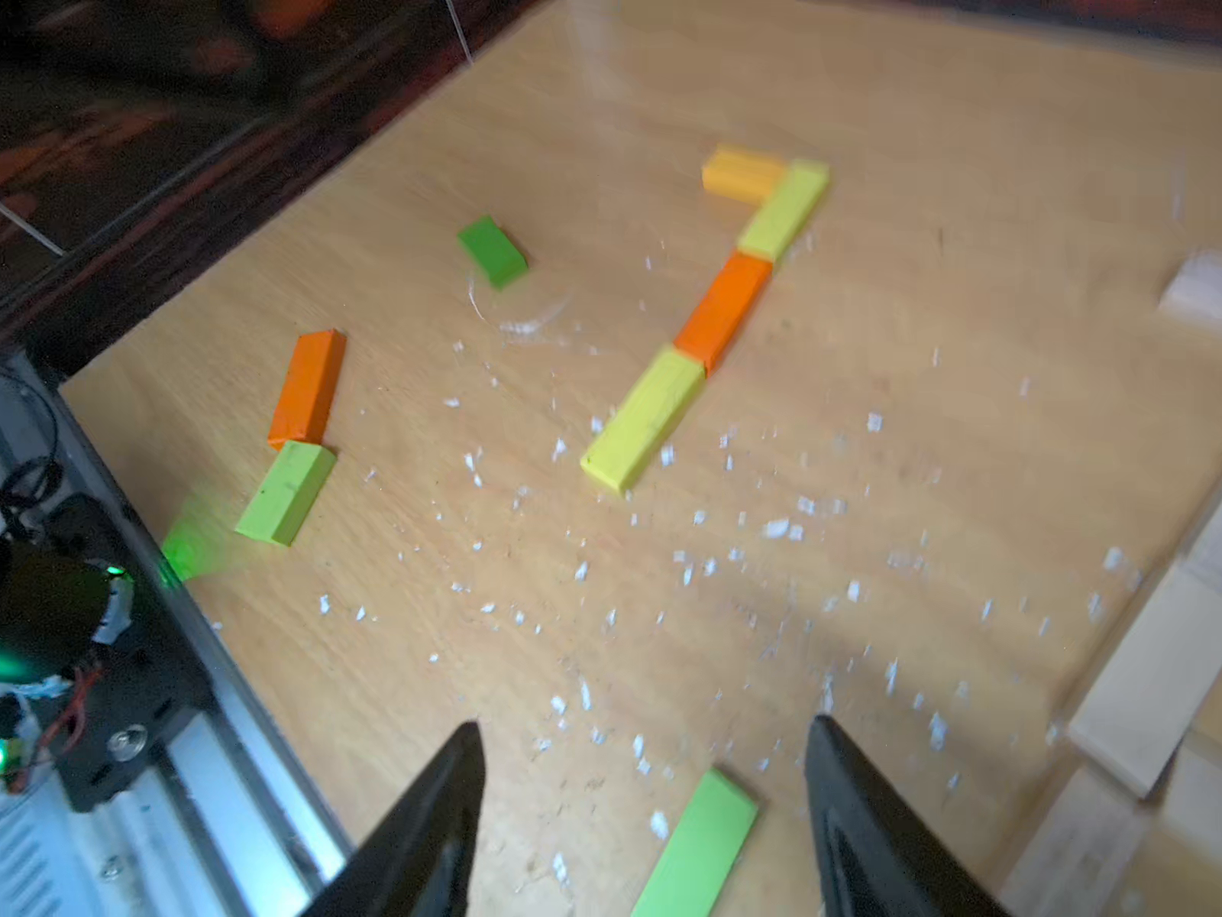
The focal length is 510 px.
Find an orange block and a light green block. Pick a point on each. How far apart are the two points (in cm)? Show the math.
Orange block: pixel (300, 418), depth ≈ 34.5 cm
Light green block: pixel (779, 221), depth ≈ 35.4 cm
Difference across the image ≈ 34.9 cm
Depth difference = 35.4 - 34.5 = 0.9 cm
Total distance = √(difference across the image² + depth difference²) = √(34.9² + 0.9²) = 34.9 cm
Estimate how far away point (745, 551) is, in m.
0.27
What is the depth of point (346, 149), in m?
0.57
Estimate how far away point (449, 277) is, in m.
0.41
